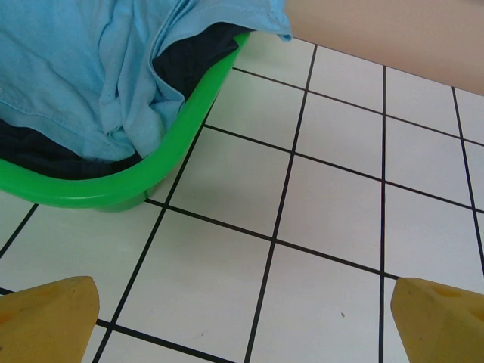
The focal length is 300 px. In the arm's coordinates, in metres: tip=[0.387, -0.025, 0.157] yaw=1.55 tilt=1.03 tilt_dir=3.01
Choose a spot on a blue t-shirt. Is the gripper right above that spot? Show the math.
Blue t-shirt: at (83, 68)
Spot straight below the gripper: (209, 336)
Offset right in the image ≈ -0.121 m
Offset up in the image ≈ 0.193 m
Image right, in the arm's axes = (cos(yaw), sin(yaw)) = (cos(1.55), sin(1.55)) = (0.021, 1.000)
Image up, in the arm's axes = (-sin(yaw), cos(yaw)) = (-1.000, 0.021)
Move = offset right × image right + offset up × image up = -0.121 × (0.021, 1.000) + 0.193 × (-1.000, 0.021) = (-0.196, -0.117) m
Target = tip + move = (0.387, -0.025) + (-0.196, -0.117) = (0.191, -0.142) m
Length of the move = √((-0.196)² + (-0.117)²) = 0.228 m
Lined up (within 0.02 m)? 0.228 ≥ 0.02, so no
